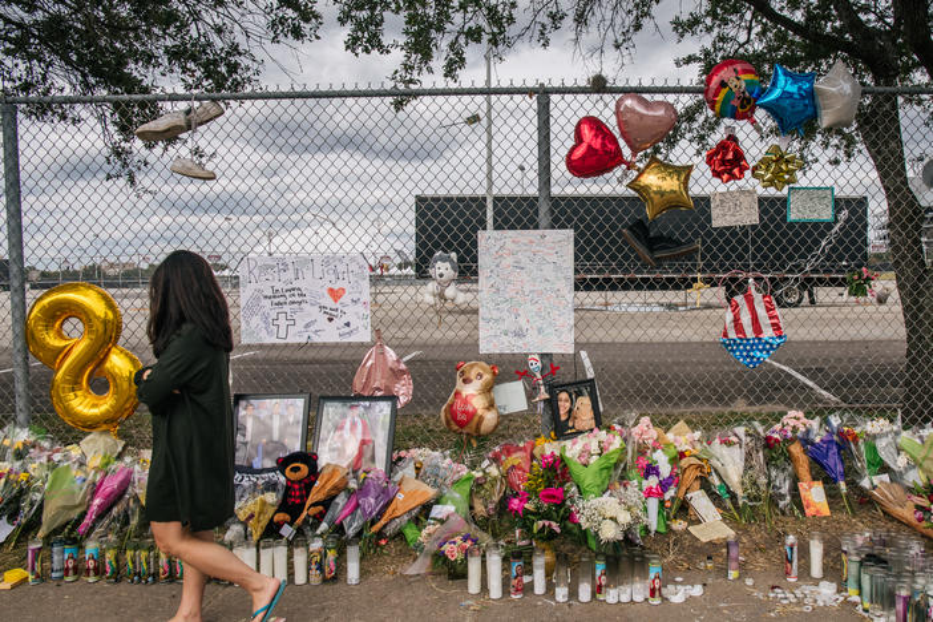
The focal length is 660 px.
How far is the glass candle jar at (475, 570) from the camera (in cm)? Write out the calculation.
Opposite edges: (474, 546), (475, 594)
Real size across the view ≈ 22.7 cm
Apparent size = √((475 − 474)² + (594 − 546)²) = 48 px
Depth = focal length × real size ÷ apparent size = 660 × 22.7 ÷ 48 = 312.1 cm
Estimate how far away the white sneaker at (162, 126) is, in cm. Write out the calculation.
Opposite edges: (135, 135), (187, 115)
Real size across the view ≈ 32.4 cm
Apparent size = √((187 − 135)² + (135 − 115)²) = 56 px
Depth = focal length × real size ÷ apparent size = 660 × 32.4 ÷ 56 = 381.9 cm
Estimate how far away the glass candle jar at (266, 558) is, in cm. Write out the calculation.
Opposite edges: (267, 539), (267, 576)
Real size across the view ≈ 17.6 cm
Apparent size = 576 − 539 = 37 px
Depth = focal length × real size ÷ apparent size = 660 × 17.6 ÷ 37 = 313.9 cm
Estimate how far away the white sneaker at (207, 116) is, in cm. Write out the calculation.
Opposite edges: (187, 123), (221, 104)
Real size across the view ≈ 23.0 cm
Apparent size = √((221 − 187)² + (123 − 104)²) = 39 px
Depth = focal length × real size ÷ apparent size = 660 × 23.0 ÷ 39 = 389.2 cm
